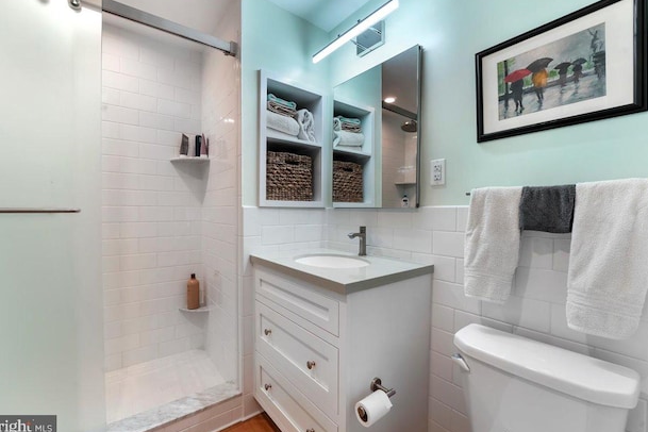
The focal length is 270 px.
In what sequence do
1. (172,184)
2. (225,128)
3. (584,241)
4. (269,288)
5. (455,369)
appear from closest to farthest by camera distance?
(584,241), (455,369), (269,288), (225,128), (172,184)

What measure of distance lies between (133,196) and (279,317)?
146cm

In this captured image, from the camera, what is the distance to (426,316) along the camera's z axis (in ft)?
4.03

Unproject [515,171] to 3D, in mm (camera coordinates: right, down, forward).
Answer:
(722, -167, 1023)

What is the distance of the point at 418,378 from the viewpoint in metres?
1.21

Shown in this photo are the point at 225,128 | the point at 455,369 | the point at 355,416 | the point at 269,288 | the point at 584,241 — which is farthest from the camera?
the point at 225,128

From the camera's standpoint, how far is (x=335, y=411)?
1.00 metres

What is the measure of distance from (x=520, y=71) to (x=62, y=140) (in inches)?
67.7

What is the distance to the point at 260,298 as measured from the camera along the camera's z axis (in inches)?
57.9

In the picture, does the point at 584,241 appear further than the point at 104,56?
No

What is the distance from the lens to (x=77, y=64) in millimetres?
1033

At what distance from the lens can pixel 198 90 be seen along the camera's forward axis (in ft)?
7.14

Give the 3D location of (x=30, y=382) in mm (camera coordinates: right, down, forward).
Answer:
(-1055, 598, 983)

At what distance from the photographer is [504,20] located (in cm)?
104

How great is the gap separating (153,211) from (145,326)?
845mm

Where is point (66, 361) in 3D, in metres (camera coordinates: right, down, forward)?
(-0.99, 0.56, 1.05)

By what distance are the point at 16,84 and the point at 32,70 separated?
72 millimetres

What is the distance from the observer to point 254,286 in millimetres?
1528

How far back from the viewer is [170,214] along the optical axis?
2.09 m

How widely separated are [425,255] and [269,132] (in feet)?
3.56

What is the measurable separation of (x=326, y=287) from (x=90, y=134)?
3.60 ft

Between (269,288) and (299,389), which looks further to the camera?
(269,288)

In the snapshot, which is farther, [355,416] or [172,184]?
[172,184]
